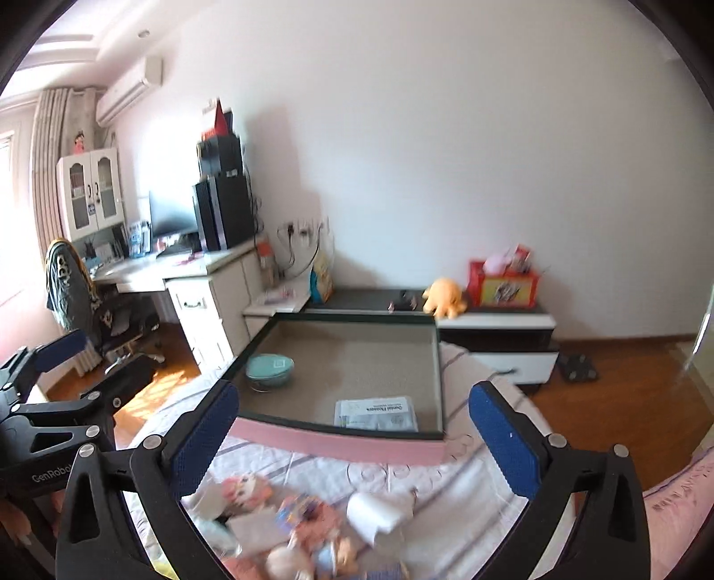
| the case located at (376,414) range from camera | 0.288 metres |
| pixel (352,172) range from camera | 1.263 metres |
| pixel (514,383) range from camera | 1.132 metres |
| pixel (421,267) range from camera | 1.398 metres |
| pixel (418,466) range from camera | 0.252 metres |
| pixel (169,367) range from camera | 1.599 metres |
